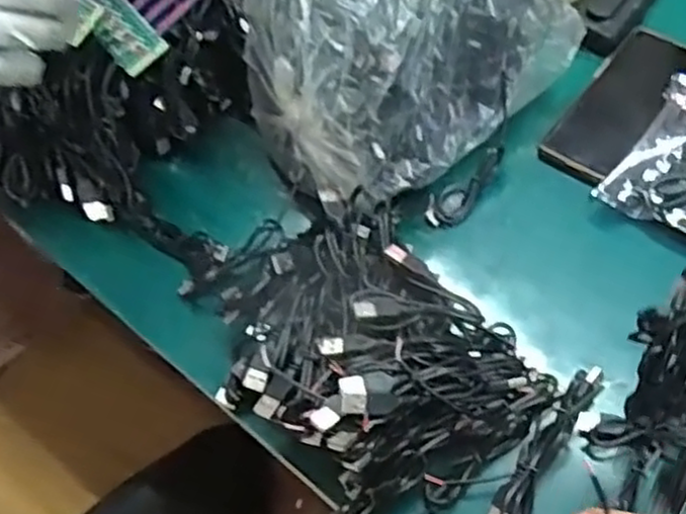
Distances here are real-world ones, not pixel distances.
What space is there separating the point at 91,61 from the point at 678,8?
46.8cm

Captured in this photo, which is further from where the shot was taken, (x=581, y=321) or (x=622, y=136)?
(x=622, y=136)

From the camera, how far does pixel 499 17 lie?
0.531m

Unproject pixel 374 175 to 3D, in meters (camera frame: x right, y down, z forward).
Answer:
(0.028, -0.055, 0.531)

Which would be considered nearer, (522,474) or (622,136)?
(522,474)

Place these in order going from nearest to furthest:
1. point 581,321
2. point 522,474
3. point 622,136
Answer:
point 522,474 → point 581,321 → point 622,136

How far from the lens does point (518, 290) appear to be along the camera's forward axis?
1.657ft

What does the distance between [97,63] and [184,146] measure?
0.329ft

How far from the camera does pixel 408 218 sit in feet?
1.804

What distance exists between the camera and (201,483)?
0.633 meters

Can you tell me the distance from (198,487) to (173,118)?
29.7cm

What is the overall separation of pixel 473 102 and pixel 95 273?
1.017 ft

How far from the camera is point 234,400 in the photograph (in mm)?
489

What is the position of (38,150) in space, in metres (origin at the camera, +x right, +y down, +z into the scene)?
(-0.202, -0.068, 0.590)

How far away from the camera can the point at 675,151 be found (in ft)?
1.666

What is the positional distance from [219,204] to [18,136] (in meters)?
0.134

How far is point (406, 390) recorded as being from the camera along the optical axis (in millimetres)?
411

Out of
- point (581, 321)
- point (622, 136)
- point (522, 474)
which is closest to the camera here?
point (522, 474)

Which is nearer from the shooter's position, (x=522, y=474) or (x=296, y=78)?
(x=522, y=474)

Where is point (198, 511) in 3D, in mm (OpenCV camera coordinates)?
(-116, 217, 629)

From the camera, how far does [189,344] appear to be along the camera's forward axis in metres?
0.543

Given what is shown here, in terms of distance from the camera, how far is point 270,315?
0.499 m

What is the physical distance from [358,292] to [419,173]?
0.119 meters
